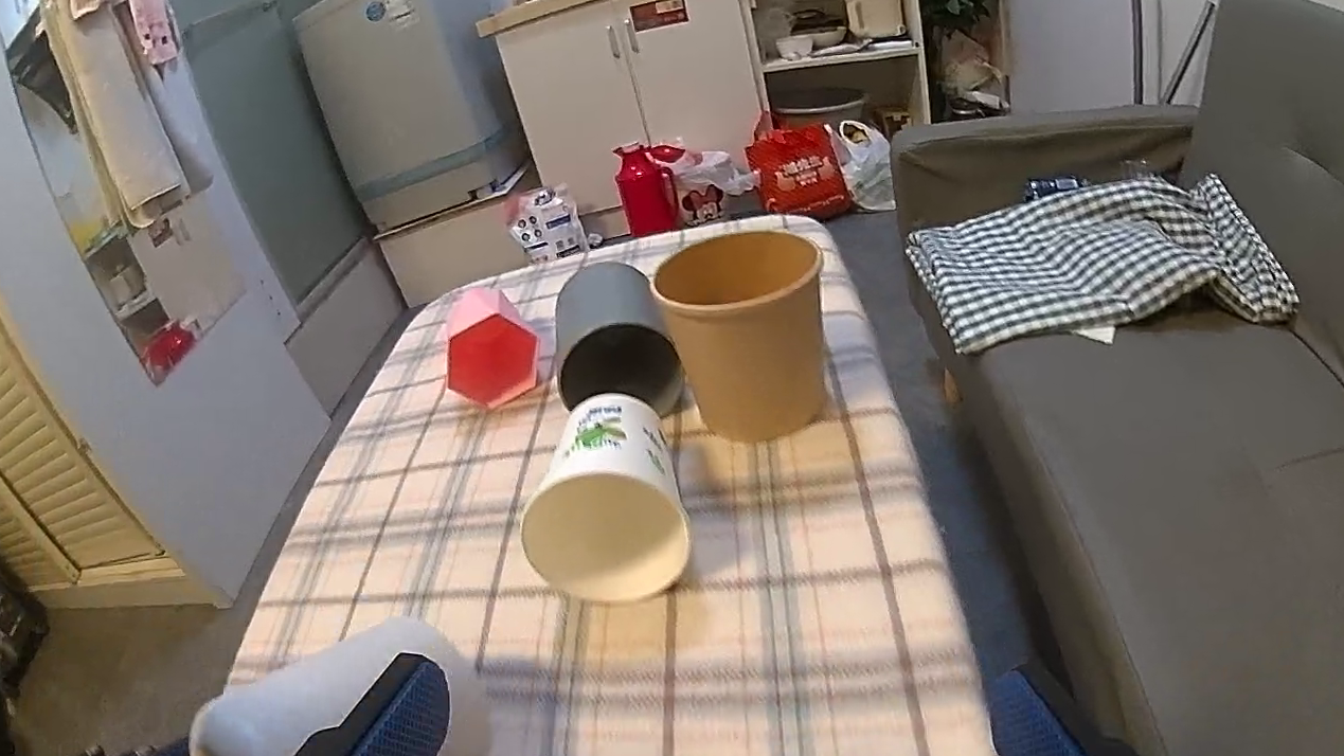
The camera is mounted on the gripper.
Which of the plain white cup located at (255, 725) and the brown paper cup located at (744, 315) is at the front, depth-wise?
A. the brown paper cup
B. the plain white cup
B
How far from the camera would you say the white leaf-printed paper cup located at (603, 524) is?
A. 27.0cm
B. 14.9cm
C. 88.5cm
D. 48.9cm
A
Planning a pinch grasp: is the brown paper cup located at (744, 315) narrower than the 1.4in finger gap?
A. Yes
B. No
B
